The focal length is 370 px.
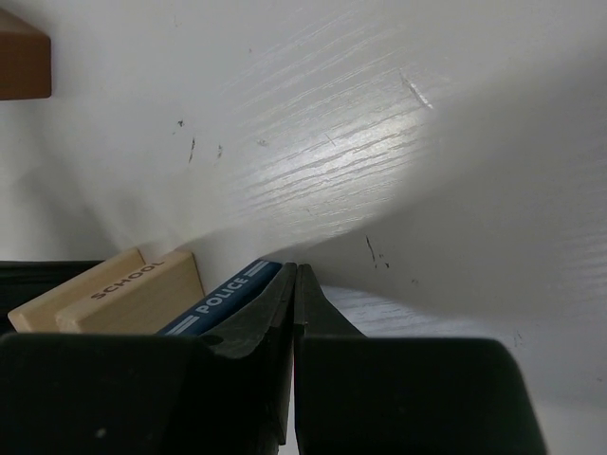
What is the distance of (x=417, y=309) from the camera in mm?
134

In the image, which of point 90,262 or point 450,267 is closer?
point 450,267

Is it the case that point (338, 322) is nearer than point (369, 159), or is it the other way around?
point (338, 322)

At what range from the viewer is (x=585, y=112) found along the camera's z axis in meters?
0.093

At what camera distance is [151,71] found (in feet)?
0.495

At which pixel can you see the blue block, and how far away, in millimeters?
[224, 297], 133 millimeters

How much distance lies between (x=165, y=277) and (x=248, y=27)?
106 millimetres

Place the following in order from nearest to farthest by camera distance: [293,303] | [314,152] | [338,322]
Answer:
[338,322]
[293,303]
[314,152]

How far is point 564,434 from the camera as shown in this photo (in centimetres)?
12.5

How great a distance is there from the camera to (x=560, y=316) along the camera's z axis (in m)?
0.113

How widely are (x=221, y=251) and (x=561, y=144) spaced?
13.3 centimetres

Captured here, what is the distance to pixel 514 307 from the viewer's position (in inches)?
4.64

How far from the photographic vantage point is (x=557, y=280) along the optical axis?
10.9cm

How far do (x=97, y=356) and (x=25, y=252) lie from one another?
0.942ft

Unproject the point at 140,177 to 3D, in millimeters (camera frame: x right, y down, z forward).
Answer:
(-81, -22, 176)

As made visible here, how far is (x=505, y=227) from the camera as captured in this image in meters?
0.111

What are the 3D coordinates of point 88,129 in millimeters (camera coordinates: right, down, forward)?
(-110, -47, 181)

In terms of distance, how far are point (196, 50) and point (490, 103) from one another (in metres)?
0.104
